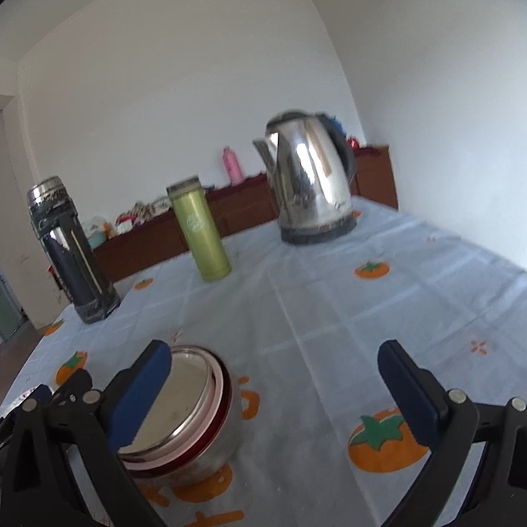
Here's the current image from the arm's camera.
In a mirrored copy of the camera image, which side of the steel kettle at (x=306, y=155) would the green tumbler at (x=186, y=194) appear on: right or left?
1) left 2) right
2
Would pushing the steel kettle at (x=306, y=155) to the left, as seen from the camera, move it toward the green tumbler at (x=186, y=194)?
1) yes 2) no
1
